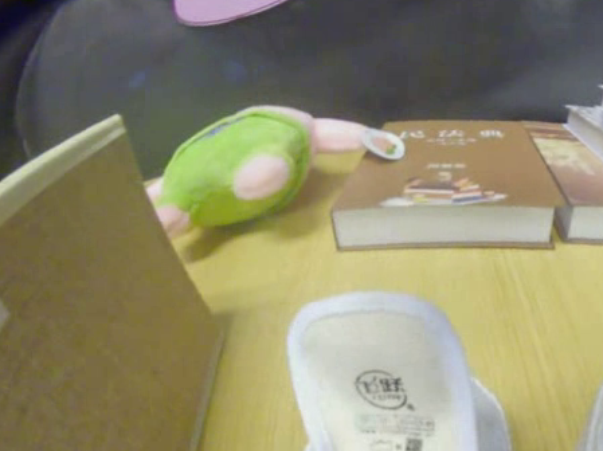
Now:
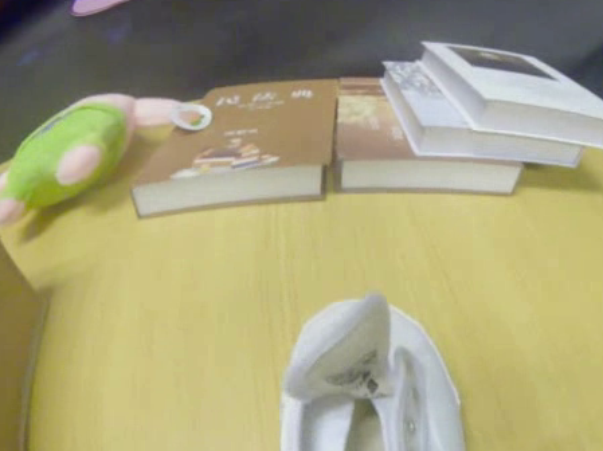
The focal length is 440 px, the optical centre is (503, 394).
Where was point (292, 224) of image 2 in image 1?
[521, 273]
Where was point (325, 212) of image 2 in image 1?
[556, 262]
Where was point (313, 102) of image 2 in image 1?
[508, 143]
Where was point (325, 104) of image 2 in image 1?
[523, 145]
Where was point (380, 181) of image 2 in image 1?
out of view
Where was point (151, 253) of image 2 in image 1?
[355, 288]
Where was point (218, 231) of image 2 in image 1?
[439, 272]
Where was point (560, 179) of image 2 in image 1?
out of view
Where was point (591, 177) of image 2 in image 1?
out of view
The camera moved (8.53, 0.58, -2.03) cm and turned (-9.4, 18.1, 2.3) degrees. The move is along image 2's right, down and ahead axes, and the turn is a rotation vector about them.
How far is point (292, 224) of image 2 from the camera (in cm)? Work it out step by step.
In image 1: (521, 273)
Lens distortion: too large to triangulate
Depth ~ 29.4 cm
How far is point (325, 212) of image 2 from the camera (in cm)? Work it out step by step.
In image 1: (556, 262)
Lens distortion: too large to triangulate
Depth ~ 31.0 cm
